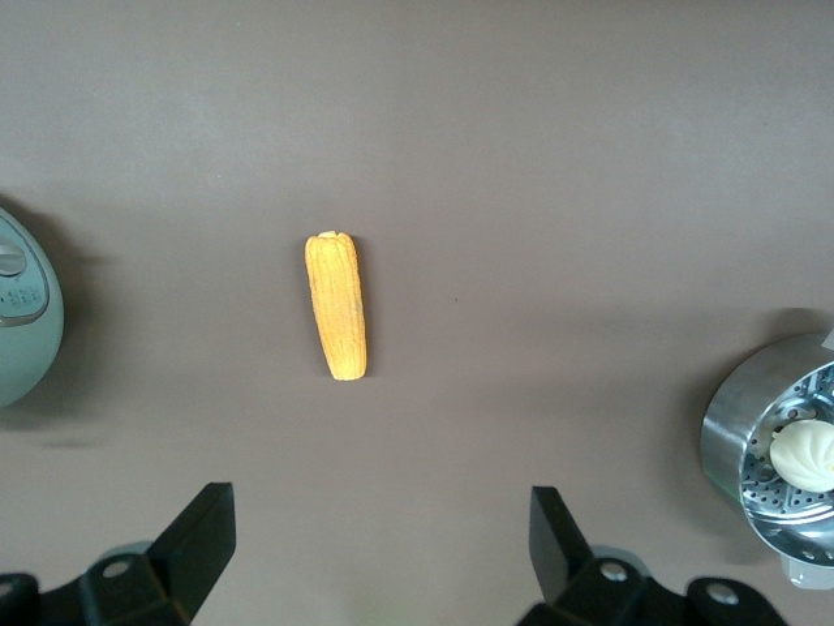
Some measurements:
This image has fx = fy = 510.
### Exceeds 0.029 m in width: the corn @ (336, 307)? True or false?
True.

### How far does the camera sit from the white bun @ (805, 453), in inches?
21.3

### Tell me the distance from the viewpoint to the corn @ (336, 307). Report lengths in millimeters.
500

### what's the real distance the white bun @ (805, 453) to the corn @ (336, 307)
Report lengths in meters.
0.526

